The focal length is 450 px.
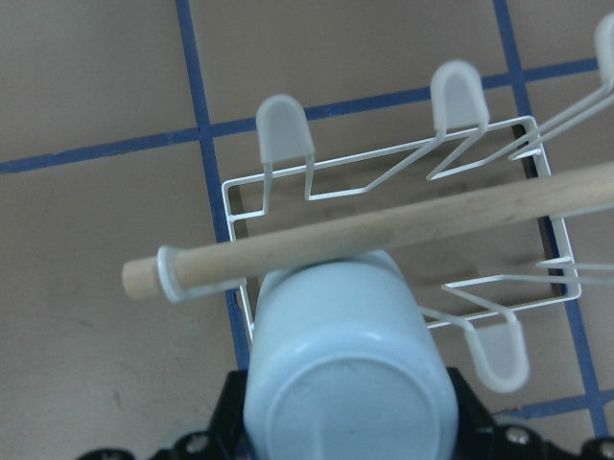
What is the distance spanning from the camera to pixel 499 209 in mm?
152

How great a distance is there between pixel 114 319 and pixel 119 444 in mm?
88

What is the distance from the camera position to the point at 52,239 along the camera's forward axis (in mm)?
327

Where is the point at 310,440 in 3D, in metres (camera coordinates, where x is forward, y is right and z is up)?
(0.124, 0.000, -0.058)

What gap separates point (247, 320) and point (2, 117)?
0.784 ft

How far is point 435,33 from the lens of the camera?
0.331 metres

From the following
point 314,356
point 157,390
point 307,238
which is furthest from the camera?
point 157,390

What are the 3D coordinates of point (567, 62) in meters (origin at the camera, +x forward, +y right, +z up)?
(0.327, 0.190, 0.123)

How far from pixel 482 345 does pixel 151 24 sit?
0.319 m

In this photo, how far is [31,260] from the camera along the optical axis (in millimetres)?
326

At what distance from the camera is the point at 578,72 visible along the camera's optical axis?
0.326 m

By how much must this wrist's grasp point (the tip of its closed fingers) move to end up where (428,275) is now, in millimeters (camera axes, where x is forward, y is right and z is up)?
(158, 73, 25)

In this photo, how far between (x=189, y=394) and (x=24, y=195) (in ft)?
0.624

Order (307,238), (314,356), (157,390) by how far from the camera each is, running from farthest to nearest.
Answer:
(157,390)
(307,238)
(314,356)

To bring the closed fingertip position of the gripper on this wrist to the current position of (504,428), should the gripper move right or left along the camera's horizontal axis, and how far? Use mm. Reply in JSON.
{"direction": "right", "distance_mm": 37}

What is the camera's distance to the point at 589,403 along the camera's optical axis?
0.311m

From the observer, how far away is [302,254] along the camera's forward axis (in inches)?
5.99

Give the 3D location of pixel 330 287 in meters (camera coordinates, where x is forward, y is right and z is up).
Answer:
(0.144, 0.007, -0.018)

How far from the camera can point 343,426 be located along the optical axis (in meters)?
0.123

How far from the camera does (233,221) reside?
322 millimetres

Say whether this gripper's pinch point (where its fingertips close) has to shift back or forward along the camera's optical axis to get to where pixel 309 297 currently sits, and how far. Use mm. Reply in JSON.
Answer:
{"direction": "back", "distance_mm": 20}

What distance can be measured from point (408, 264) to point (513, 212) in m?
0.170

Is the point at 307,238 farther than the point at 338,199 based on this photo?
No

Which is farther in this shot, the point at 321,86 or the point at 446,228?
the point at 321,86

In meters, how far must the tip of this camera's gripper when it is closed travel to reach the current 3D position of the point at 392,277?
0.045

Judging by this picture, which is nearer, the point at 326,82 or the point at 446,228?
the point at 446,228

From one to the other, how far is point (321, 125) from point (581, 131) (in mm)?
188
